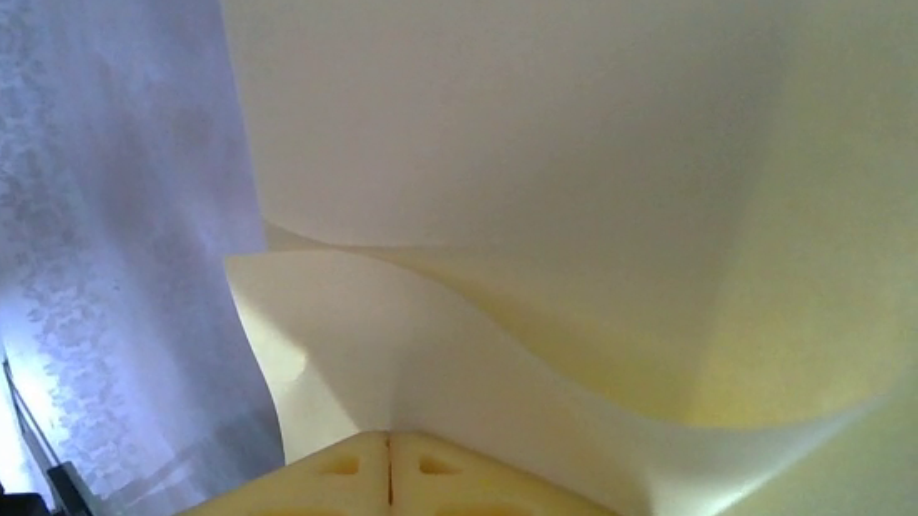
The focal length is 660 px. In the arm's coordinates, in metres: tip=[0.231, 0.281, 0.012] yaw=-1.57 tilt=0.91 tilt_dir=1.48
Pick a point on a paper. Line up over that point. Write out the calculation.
Paper: at (518, 65)
Going straight down, the gripper lands at: (409, 456)
Offset right in the picture ≈ 0.015 m
Offset up in the picture ≈ 0.058 m
Picture right, in the arm's axes = (cos(yaw), sin(yaw)) = (cos(-1.57), sin(-1.57)) = (0.001, -1.000)
Picture up, in the arm's axes = (-sin(yaw), cos(yaw)) = (1.000, 0.001)
Move = offset right × picture right + offset up × picture up = 0.015 × (0.001, -1.000) + 0.058 × (1.000, 0.001) = (0.058, -0.015) m
Goal = tip + move = (0.231, 0.281) + (0.058, -0.015) = (0.289, 0.266) m
Length of the move = √(0.058² + (-0.015)²) = 0.060 m
Lined up already (within 0.02 m)? 0.060 ≥ 0.02, so no
